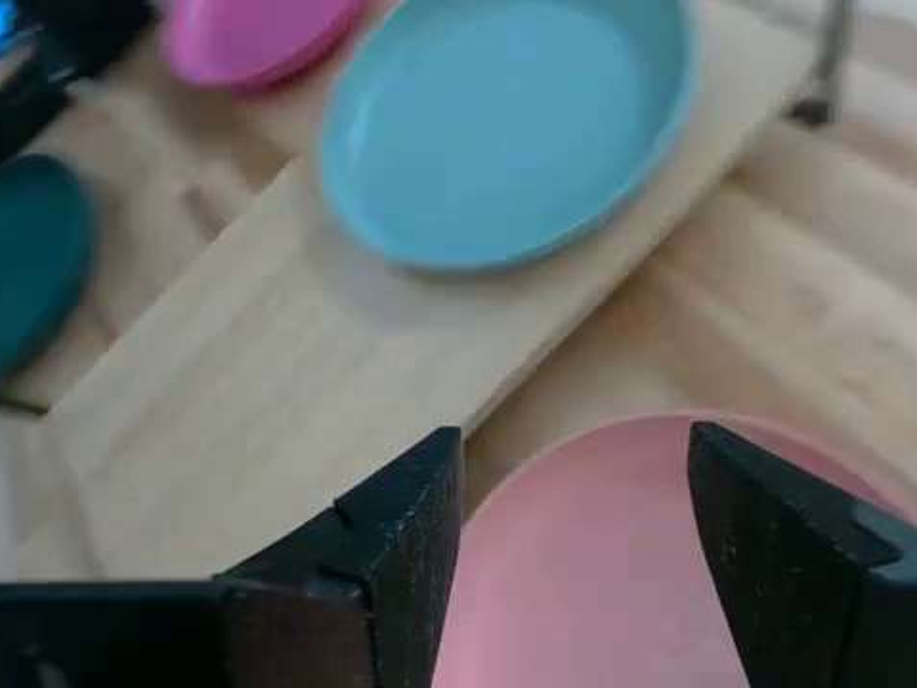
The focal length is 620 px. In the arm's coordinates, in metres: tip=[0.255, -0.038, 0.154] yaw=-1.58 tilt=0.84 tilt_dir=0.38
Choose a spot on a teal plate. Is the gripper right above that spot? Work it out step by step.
Teal plate: pixel (509, 106)
Where the gripper would land: (711, 545)
Error right in the image ≈ -0.067 m
Error up in the image ≈ 0.209 m
Image right, in the arm's axes = (cos(yaw), sin(yaw)) = (cos(-1.58), sin(-1.58)) = (-0.009, -1.000)
Image up, in the arm's axes = (-sin(yaw), cos(yaw)) = (1.000, -0.009)
Move = error right × image right + error up × image up = -0.067 × (-0.009, -1.000) + 0.209 × (1.000, -0.009) = (0.210, 0.065) m
New position = tip + move = (0.255, -0.038) + (0.210, 0.065) = (0.465, 0.027) m
Length of the move = √(0.210² + 0.065²) = 0.220 m
Lined up (within 0.02 m)? 0.220 ≥ 0.02, so no
